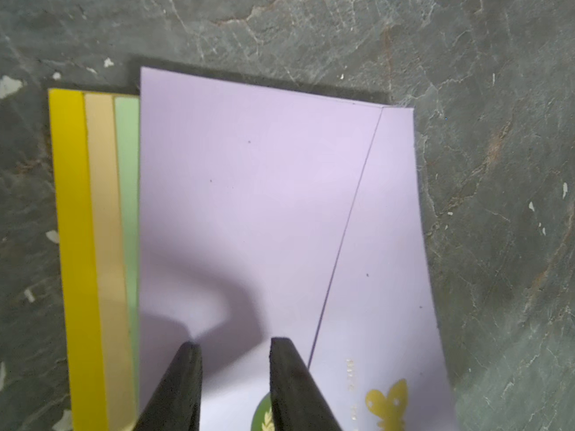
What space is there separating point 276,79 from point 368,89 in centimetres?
4.5

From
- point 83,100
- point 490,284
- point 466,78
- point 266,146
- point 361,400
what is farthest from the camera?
point 490,284

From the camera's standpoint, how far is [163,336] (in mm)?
87

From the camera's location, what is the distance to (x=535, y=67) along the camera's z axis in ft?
0.674

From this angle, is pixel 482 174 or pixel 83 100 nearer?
pixel 83 100

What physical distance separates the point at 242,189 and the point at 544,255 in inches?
8.88

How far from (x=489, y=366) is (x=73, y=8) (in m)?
0.255

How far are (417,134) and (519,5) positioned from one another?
0.115 m

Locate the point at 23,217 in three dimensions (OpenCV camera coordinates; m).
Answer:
(-0.069, 0.001, 0.067)

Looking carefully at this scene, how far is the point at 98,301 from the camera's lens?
7.7cm

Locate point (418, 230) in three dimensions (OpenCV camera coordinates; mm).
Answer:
(60, 6, 154)

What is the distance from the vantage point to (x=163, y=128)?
82 mm

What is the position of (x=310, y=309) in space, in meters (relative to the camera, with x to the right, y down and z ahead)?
(0.007, 0.032, 0.117)

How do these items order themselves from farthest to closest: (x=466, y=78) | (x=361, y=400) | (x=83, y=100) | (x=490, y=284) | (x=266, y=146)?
(x=490, y=284) → (x=466, y=78) → (x=361, y=400) → (x=266, y=146) → (x=83, y=100)

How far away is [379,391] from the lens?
0.474 feet

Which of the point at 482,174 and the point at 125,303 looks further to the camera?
the point at 482,174

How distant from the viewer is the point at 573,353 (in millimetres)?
267

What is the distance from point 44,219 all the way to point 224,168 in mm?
52

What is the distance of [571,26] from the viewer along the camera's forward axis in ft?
0.748

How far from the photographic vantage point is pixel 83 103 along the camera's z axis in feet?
0.232

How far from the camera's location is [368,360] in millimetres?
139

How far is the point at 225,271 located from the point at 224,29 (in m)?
0.075

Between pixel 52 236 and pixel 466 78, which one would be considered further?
pixel 466 78
